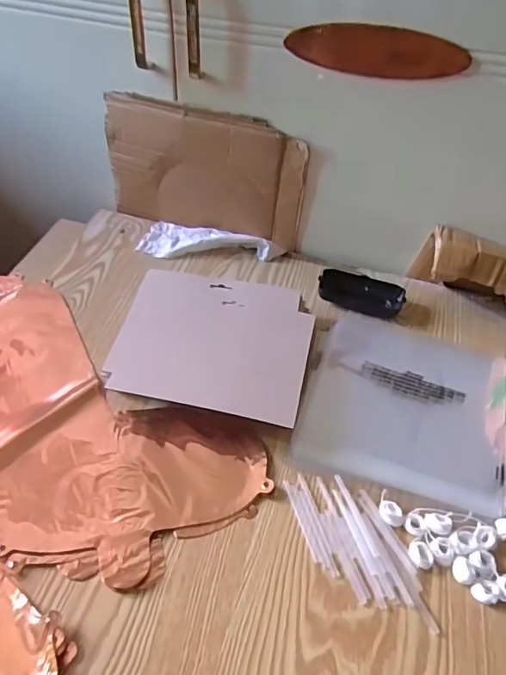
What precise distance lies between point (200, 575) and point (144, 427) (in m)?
0.160

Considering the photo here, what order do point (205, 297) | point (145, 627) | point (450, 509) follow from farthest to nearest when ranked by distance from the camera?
point (205, 297) → point (450, 509) → point (145, 627)

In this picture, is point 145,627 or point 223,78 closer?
point 145,627

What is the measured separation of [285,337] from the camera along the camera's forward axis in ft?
1.889

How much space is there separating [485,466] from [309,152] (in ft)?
1.393

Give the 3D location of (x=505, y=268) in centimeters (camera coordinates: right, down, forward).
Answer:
(31.9, -8.7, 63.3)

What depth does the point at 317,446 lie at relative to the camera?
1.692 ft

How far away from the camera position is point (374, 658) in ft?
1.271

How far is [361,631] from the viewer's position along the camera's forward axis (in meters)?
0.399

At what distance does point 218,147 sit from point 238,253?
0.150 meters

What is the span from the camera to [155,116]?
2.163 feet

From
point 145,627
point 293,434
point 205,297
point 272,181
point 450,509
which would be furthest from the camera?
point 272,181

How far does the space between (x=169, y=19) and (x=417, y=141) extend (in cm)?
36.1

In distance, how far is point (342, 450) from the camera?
1.687 ft

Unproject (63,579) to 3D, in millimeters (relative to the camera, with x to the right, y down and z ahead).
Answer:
(-157, 200, 415)

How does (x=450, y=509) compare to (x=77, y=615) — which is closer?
(x=77, y=615)

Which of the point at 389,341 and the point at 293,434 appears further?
the point at 389,341

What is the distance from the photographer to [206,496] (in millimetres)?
469

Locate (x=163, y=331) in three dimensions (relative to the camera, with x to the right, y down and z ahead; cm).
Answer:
(-10.2, -0.7, 57.2)

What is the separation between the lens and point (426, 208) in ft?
2.359

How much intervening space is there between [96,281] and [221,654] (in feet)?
1.562

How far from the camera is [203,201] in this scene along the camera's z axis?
2.425 feet

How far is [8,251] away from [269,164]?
0.583 metres
